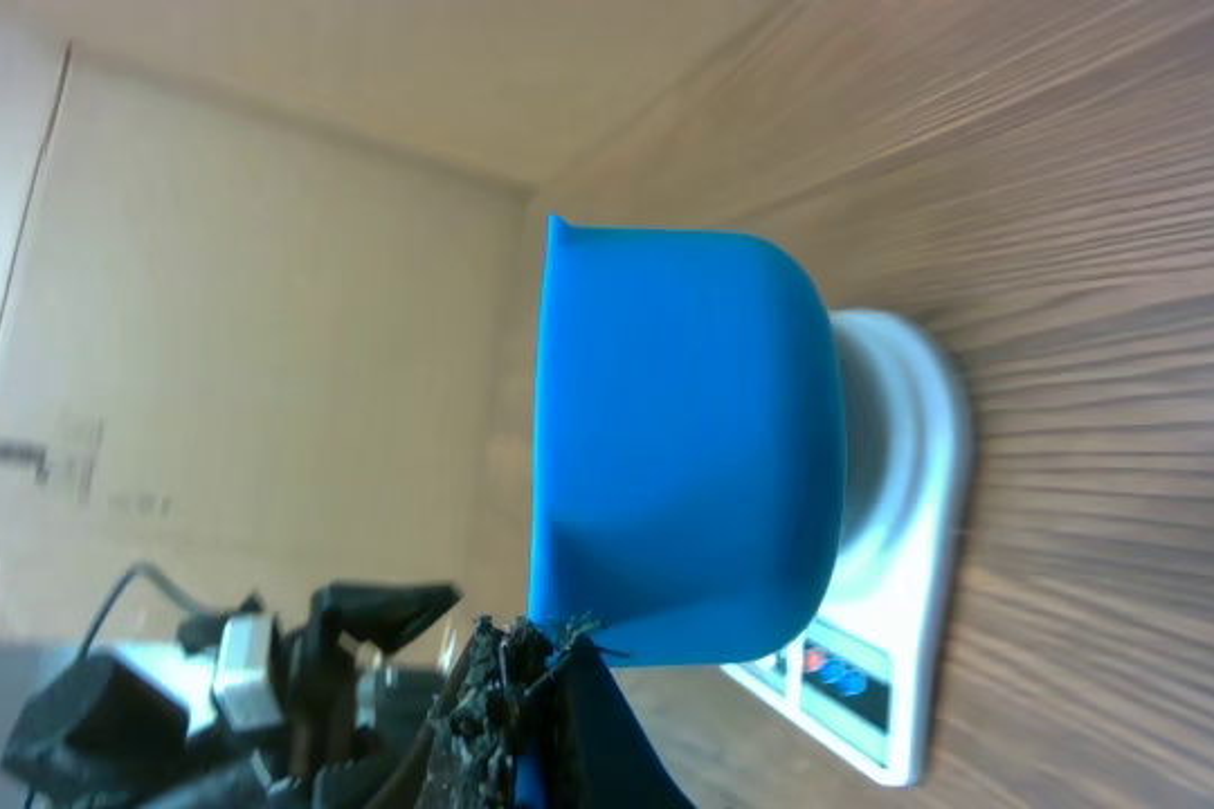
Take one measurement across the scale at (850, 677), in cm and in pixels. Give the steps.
Real size: about 21.8 cm
Edge pixels: (820, 741), (887, 312)
Size in the image = sqrt((887 - 820)^2 + (741 - 312)^2) = 434 px
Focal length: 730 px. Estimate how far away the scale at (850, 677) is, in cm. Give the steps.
Distance = focal length * real size / size in the image = 730 * 21.8 / 434 = 36.7 cm
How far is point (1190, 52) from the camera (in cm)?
27.3
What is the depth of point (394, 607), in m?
0.445
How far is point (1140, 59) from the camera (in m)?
0.289
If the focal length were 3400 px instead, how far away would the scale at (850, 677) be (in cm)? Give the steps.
Distance = focal length * real size / size in the image = 3400 * 21.8 / 434 = 170.8 cm
